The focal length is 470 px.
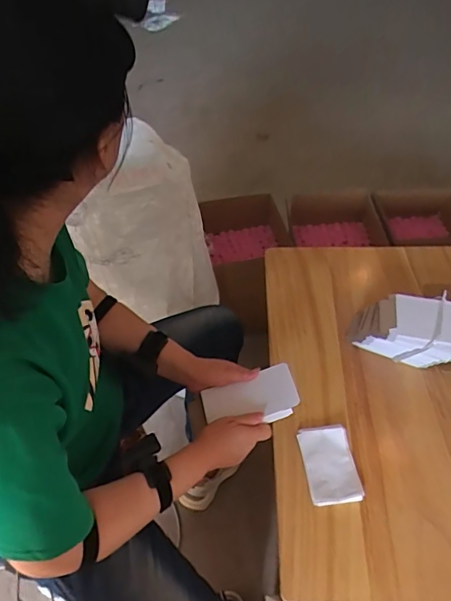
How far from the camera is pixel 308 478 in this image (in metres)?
0.82

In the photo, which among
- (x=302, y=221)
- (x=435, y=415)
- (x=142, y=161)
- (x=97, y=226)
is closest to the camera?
(x=435, y=415)

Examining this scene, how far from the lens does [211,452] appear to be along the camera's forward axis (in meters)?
0.72

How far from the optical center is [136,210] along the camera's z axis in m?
1.05

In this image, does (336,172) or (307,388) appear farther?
(336,172)

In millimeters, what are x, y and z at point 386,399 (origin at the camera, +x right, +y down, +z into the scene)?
(333, 206, 978)

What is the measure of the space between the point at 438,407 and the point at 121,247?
771 mm

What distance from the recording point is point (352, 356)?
101.2cm

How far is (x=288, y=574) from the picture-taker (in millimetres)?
732

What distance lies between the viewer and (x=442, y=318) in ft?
3.04

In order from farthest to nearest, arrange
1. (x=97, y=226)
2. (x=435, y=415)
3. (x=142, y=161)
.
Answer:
1. (x=142, y=161)
2. (x=97, y=226)
3. (x=435, y=415)

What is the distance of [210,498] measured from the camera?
1266 mm

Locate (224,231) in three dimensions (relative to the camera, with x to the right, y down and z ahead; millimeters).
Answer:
(-3, -242, 1667)

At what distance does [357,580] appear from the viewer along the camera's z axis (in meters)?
0.73

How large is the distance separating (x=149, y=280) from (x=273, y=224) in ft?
2.06

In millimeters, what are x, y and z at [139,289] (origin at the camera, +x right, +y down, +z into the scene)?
(-216, -27, 1188)

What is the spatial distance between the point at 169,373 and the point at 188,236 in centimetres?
42.4

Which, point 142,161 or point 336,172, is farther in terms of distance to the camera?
point 336,172

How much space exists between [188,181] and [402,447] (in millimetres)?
687

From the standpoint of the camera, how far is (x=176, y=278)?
1.24 meters

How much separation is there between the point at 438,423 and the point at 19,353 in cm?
79.4

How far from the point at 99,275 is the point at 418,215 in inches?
47.52
